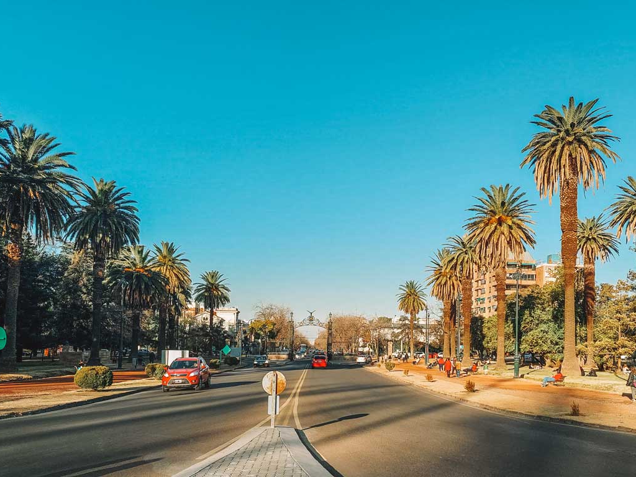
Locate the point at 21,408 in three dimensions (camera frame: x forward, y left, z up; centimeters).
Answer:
(2131, 1079, -622)

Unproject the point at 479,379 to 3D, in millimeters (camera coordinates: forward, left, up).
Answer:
(44948, -12955, -11340)

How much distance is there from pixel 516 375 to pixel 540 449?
35.6 m

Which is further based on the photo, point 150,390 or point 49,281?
point 49,281

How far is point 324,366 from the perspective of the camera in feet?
243

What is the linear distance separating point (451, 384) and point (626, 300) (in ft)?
82.4

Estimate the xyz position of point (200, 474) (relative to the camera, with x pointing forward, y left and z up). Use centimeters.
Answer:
(895, 182, -367)

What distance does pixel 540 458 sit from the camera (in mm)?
11602

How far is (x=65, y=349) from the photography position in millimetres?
74726

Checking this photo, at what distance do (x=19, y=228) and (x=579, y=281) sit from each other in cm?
5777

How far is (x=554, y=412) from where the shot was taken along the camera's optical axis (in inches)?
819

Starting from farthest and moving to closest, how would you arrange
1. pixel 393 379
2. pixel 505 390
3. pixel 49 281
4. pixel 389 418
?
pixel 49 281
pixel 393 379
pixel 505 390
pixel 389 418

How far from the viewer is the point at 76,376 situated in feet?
103

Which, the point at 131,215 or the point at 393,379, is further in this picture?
the point at 131,215

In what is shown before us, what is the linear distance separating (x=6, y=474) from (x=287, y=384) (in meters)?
28.0

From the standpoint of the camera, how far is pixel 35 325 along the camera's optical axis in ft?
205

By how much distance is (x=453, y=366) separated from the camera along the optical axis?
52381mm

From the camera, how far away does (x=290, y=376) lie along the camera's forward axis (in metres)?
48.8

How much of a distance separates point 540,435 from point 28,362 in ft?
239

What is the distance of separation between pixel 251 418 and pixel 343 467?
8.28 meters

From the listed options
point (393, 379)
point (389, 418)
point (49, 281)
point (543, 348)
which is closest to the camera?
point (389, 418)

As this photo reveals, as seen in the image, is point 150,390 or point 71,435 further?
point 150,390

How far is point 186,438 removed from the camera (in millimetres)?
14014
